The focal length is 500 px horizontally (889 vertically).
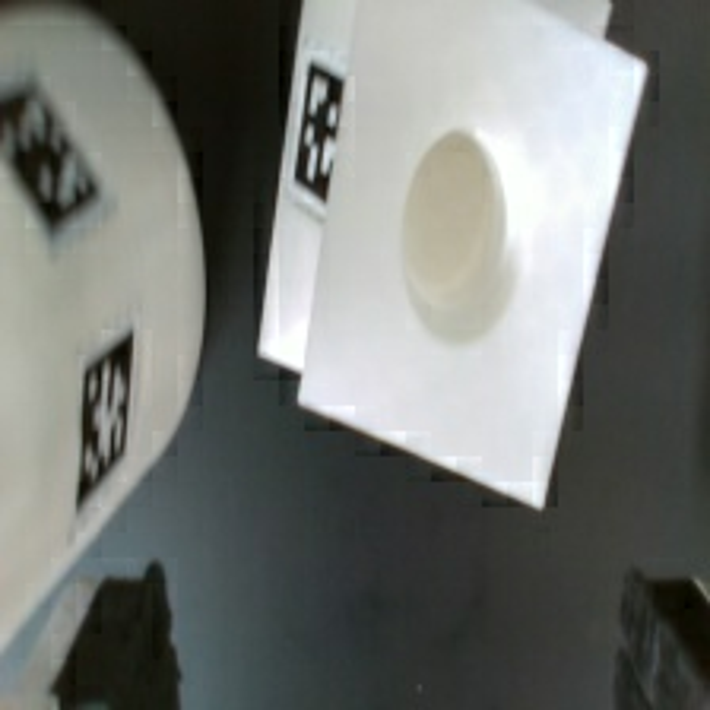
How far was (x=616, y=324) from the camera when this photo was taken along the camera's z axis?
0.173m

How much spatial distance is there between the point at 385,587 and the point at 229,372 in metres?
0.073

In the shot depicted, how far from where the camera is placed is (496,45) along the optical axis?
0.319ft

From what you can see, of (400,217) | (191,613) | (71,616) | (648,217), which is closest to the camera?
(71,616)

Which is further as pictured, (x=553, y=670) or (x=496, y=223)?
(x=553, y=670)

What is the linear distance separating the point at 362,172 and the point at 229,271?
8.2 cm

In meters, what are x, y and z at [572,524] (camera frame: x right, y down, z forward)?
(0.078, 0.036, 0.185)

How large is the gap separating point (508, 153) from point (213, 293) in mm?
106

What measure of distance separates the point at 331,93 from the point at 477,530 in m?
0.102

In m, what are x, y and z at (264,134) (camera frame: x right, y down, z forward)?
(-0.031, -0.039, 0.162)

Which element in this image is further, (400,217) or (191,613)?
(191,613)

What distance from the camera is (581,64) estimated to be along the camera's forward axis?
0.321 ft

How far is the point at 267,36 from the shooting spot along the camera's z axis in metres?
0.157

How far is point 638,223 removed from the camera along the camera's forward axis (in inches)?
6.58

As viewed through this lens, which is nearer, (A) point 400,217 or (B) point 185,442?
(A) point 400,217

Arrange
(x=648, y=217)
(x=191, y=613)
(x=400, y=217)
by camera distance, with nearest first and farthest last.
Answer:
(x=400, y=217)
(x=648, y=217)
(x=191, y=613)

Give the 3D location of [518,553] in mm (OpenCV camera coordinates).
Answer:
(59, 43, 187)

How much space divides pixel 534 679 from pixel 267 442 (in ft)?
0.379

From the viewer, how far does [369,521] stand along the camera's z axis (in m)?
0.184

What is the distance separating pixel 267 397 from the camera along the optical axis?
176mm

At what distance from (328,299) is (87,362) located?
0.180ft

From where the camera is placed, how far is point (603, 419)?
0.179 meters

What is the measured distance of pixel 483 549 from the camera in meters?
0.187
